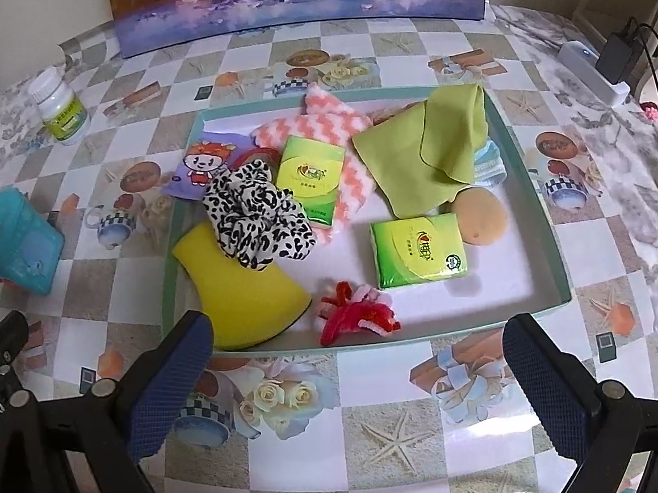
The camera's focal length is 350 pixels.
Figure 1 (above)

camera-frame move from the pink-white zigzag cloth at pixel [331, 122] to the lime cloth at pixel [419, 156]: 2.7 inches to the right, 1.4 inches down and 1.3 inches back
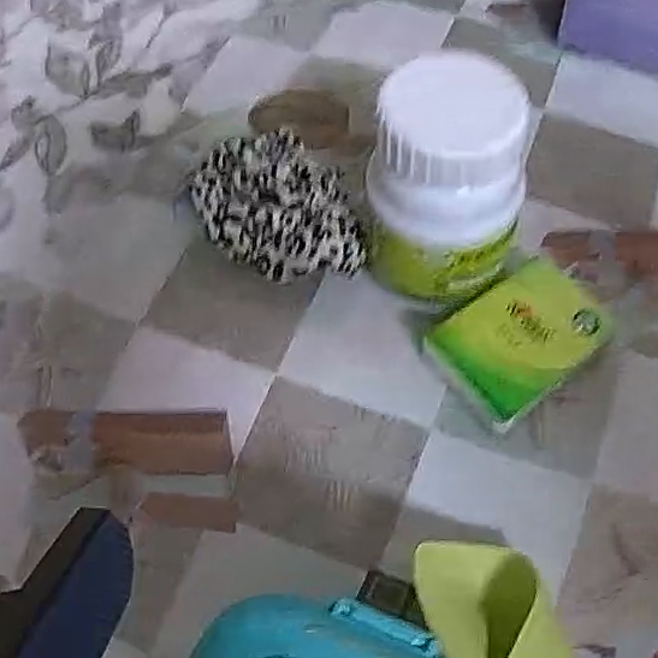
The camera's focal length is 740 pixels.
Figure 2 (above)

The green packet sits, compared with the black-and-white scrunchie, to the right in the photo.
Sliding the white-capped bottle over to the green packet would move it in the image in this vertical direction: down.
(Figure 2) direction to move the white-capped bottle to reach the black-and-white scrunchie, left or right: left
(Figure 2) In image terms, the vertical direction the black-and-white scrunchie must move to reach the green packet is down.
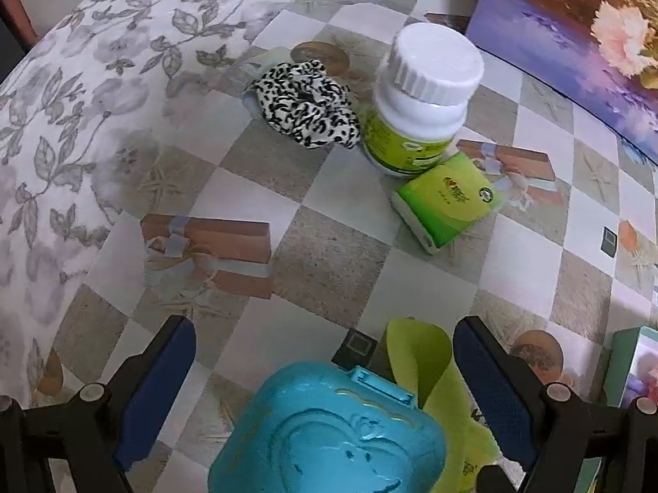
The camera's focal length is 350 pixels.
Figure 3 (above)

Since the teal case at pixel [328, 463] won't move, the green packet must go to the left in the image to meet it.
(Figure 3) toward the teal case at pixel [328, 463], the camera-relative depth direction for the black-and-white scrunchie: closer
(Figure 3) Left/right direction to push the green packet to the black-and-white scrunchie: left.
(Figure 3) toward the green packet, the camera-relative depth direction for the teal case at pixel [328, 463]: farther
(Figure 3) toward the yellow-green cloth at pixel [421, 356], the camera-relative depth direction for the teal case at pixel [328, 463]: farther
